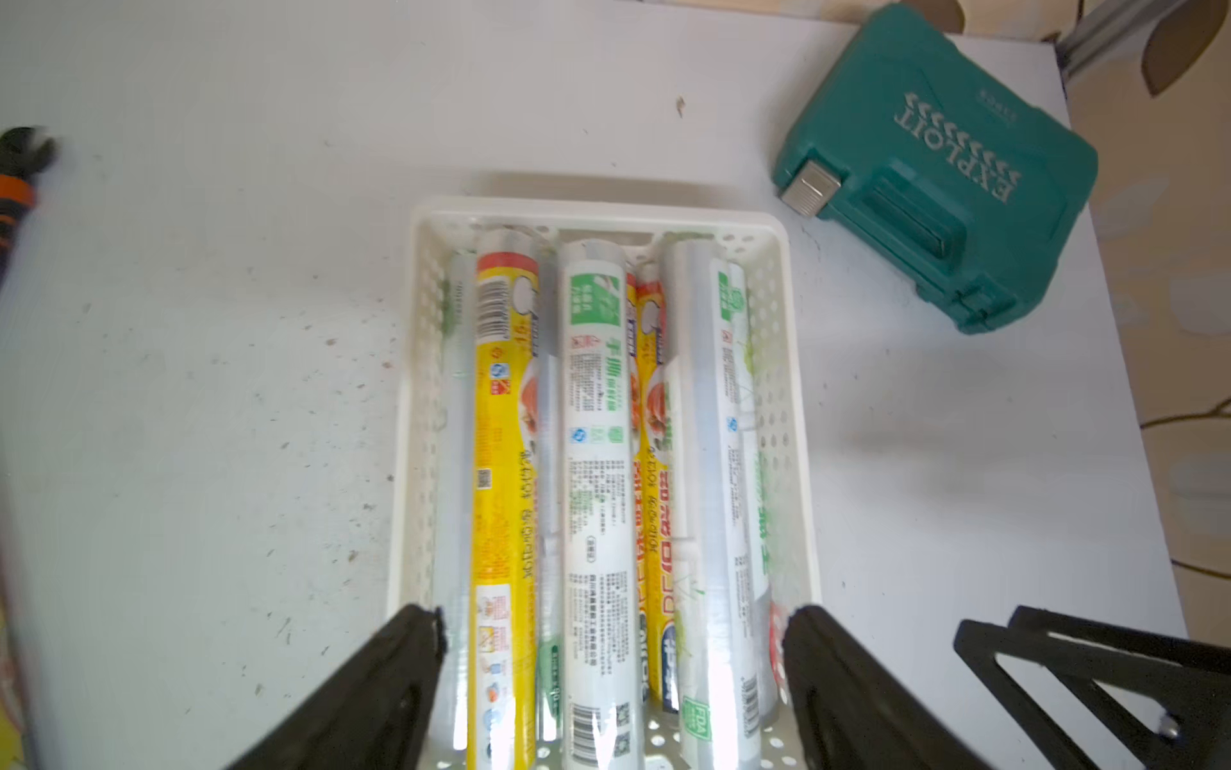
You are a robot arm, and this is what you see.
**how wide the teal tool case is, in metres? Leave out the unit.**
0.238

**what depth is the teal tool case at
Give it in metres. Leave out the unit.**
0.359

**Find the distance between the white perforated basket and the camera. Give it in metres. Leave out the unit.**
0.282

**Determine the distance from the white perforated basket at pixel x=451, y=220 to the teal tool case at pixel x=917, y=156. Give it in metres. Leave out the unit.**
0.377

